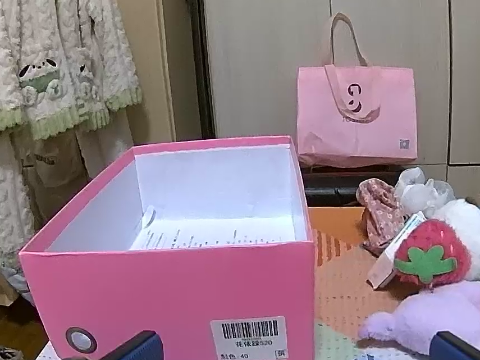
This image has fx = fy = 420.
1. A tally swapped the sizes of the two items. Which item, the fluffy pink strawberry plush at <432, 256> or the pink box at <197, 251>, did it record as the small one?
the pink box
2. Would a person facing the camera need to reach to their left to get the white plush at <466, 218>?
yes
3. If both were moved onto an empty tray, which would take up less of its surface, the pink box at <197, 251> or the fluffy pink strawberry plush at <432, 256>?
the fluffy pink strawberry plush
